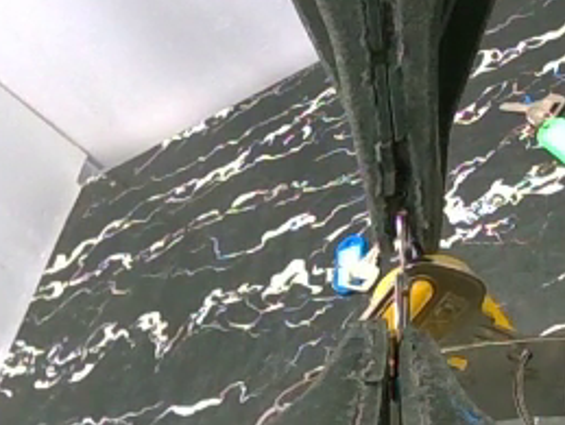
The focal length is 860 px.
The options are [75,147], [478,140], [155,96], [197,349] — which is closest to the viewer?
[478,140]

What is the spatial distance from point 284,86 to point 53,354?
0.318 meters

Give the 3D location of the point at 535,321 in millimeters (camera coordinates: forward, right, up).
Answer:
(445, 136, -59)

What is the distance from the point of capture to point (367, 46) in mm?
147

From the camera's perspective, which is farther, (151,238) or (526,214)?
(151,238)

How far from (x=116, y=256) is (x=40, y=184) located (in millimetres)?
185

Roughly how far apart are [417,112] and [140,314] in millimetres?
603

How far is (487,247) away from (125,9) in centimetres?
47.7

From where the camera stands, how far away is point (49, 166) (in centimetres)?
97.3

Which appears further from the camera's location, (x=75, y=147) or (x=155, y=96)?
(x=75, y=147)

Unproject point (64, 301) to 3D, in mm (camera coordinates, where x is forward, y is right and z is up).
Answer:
(837, -202, -85)

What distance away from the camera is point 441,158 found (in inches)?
6.18

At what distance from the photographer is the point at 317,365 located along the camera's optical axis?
0.536 meters

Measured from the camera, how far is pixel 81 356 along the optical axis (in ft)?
2.450

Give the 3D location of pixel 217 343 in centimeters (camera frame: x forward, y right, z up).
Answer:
(62.9, -4.6, -9.5)

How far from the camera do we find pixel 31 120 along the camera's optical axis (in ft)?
3.193

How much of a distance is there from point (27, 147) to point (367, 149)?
857mm

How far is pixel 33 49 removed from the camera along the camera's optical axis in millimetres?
904

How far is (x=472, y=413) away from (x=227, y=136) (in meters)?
0.737

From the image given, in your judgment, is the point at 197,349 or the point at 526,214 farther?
the point at 197,349

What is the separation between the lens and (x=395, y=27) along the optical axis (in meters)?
0.146

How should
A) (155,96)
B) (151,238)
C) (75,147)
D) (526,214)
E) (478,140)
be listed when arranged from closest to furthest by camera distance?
(526,214), (478,140), (151,238), (155,96), (75,147)

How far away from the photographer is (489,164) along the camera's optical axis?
1.803 feet
